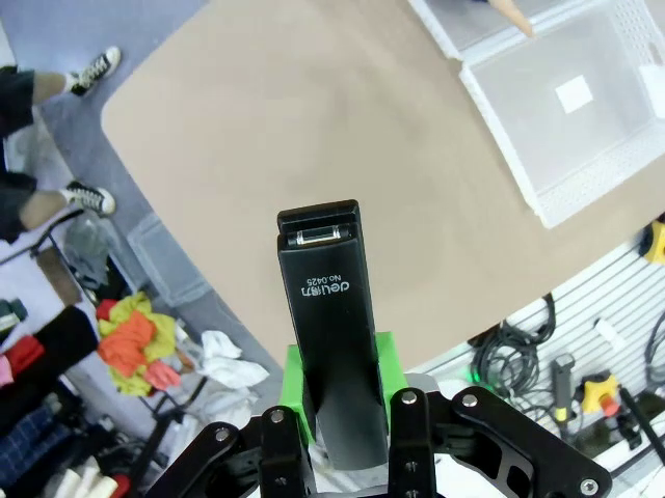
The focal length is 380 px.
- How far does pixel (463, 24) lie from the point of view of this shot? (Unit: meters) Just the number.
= 0.394
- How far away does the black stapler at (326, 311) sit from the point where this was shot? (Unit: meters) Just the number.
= 0.128
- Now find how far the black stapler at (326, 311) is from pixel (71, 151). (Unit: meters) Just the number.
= 1.561
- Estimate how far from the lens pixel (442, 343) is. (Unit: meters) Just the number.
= 0.537
